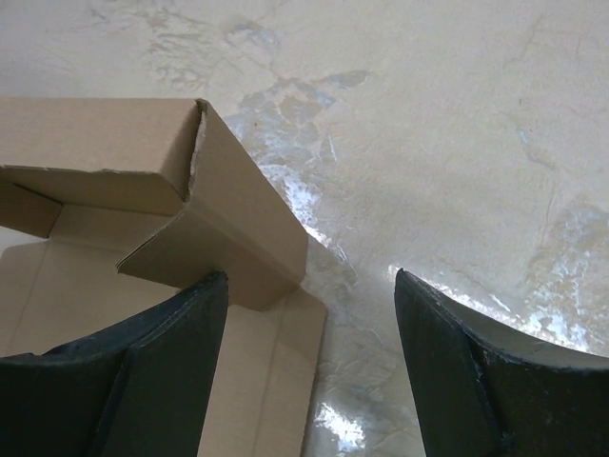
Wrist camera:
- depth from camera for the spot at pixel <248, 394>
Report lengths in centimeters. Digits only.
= 21.6
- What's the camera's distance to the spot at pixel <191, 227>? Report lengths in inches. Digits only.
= 4.6
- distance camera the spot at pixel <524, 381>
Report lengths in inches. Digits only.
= 2.3
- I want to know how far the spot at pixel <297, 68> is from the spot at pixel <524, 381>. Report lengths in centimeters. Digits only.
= 25.6
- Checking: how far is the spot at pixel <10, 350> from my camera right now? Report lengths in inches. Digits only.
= 10.2
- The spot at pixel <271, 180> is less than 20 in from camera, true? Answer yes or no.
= yes
